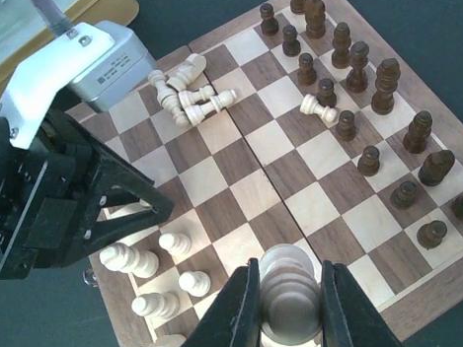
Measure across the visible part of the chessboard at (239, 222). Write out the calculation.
Physical span ≈ 28.5 cm
Opposite edges: (103, 299), (445, 107)
Span in pixels = √((445 − 103)² + (299 − 107)²) = 392 px
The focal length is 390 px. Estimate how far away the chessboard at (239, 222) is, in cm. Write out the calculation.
Distance = focal length × physical span / span in pixels = 390 × 28.5 / 392 = 28.4 cm
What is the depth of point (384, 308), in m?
0.241
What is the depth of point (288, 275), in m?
0.091
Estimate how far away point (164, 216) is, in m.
0.259
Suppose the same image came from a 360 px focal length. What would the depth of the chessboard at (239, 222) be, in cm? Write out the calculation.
Distance = focal length × physical span / span in pixels = 360 × 28.5 / 392 = 26.2 cm
